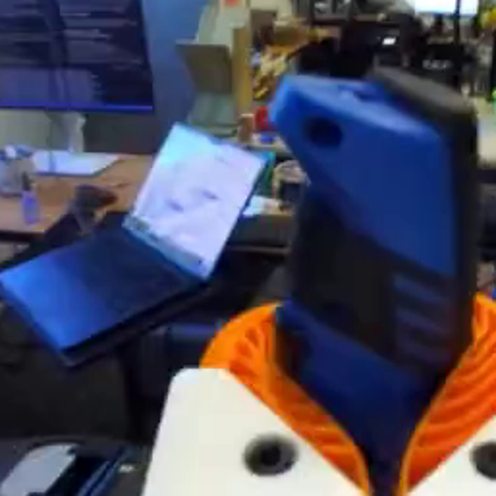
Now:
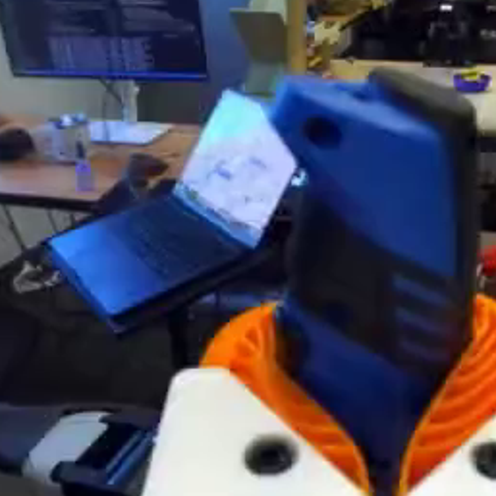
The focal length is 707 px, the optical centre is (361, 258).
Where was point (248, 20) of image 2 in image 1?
[194, 52]
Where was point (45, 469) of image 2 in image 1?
out of view
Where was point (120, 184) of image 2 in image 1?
[67, 215]
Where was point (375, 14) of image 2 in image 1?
[320, 45]
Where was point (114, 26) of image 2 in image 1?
[60, 57]
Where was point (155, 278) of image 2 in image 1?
[107, 310]
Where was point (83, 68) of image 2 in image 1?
[28, 99]
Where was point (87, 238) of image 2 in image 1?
[37, 270]
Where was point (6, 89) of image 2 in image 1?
out of view
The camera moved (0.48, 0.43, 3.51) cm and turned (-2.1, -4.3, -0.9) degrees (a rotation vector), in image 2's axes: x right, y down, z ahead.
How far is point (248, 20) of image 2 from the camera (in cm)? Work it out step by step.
Same point in image 1: (194, 52)
Lens distortion: small
With the camera's turn undone = (194, 52) rotated by (2.1, 4.3, 0.9) degrees = (251, 25)
Parallax in y = 25 - 20 = 5 px, too small to triangulate
Depth ≈ 229.8 cm
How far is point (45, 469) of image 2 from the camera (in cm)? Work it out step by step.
Same point in image 1: out of view, so can't triangulate
Depth ≈ 39.4 cm
